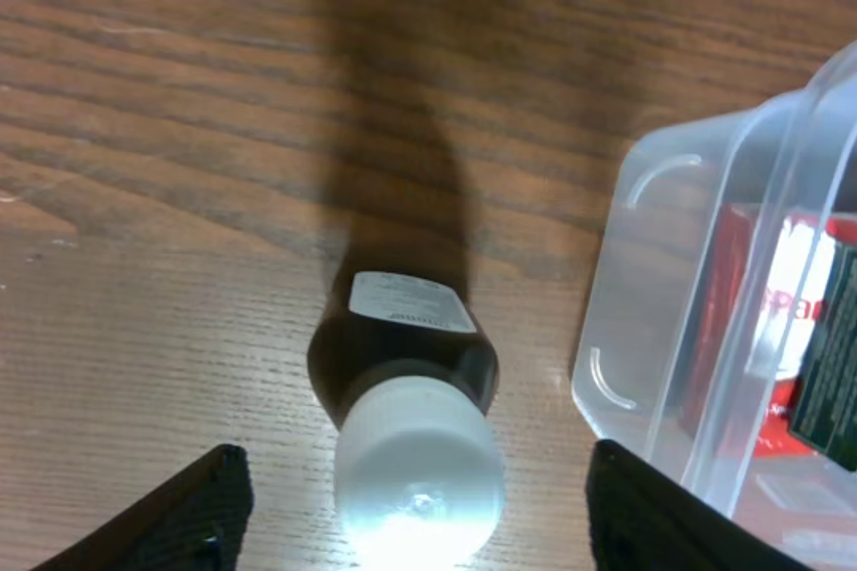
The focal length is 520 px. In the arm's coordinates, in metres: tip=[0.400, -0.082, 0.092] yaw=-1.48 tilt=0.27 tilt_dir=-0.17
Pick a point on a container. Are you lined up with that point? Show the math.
Container: pixel (805, 156)
Spot straight below the gripper: (400, 468)
Error right in the image ≈ 0.075 m
Error up in the image ≈ 0.058 m
Image right, in the arm's axes = (cos(yaw), sin(yaw)) = (cos(-1.48), sin(-1.48)) = (0.091, -0.996)
Image up, in the arm's axes = (-sin(yaw), cos(yaw)) = (0.996, 0.091)
Move = error right × image right + error up × image up = 0.075 × (0.091, -0.996) + 0.058 × (0.996, 0.091) = (0.065, -0.069) m
Target = tip + move = (0.400, -0.082) + (0.065, -0.069) = (0.465, -0.151) m
Distance to move = √(0.065² + (-0.069)²) = 0.095 m
Lined up (within 0.02 m)? 0.095 ≥ 0.02, so no
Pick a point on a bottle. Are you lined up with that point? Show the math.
Bottle: pixel (399, 356)
Spot straight below the gripper: (400, 468)
Error right in the image ≈ 0.001 m
Error up in the image ≈ 0.012 m
Image right, in the arm's axes = (cos(yaw), sin(yaw)) = (cos(-1.48), sin(-1.48)) = (0.091, -0.996)
Image up, in the arm's axes = (-sin(yaw), cos(yaw)) = (0.996, 0.091)
Move = error right × image right + error up × image up = 0.001 × (0.091, -0.996) + 0.012 × (0.996, 0.091) = (0.012, 0.000) m
Target = tip + move = (0.400, -0.082) + (0.012, 0.000) = (0.412, -0.082) m
Distance to move = √(0.012² + 0.000²) = 0.012 m
Lined up (within 0.02 m)? 0.012 < 0.02, so yes
